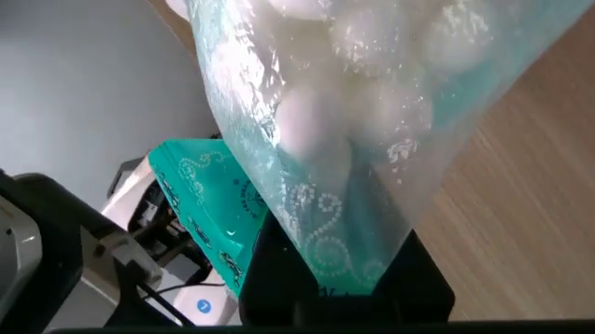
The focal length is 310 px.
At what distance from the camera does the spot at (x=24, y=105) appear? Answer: Approximately 48.4 inches
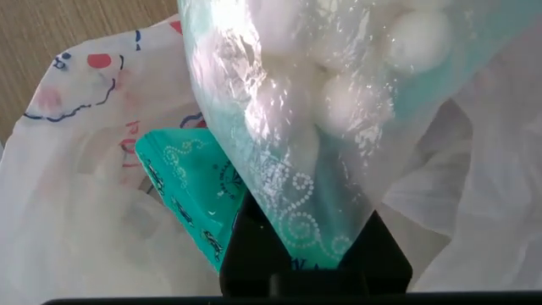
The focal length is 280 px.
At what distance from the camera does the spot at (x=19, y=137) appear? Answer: Approximately 5.5 inches
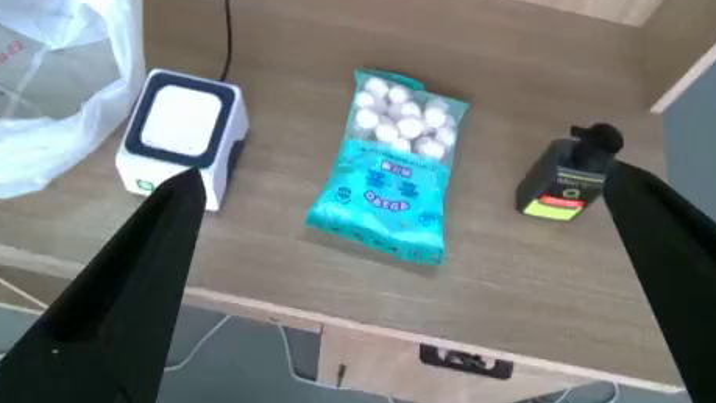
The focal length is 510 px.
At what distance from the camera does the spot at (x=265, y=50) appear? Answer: Approximately 24.4 inches
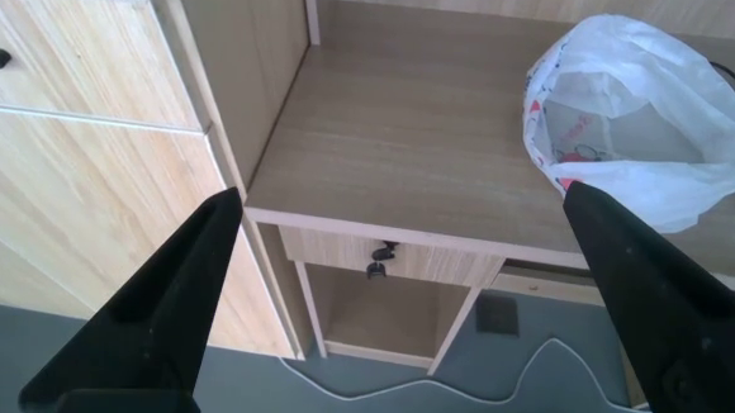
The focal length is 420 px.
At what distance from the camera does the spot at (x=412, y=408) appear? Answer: Approximately 40.0 inches
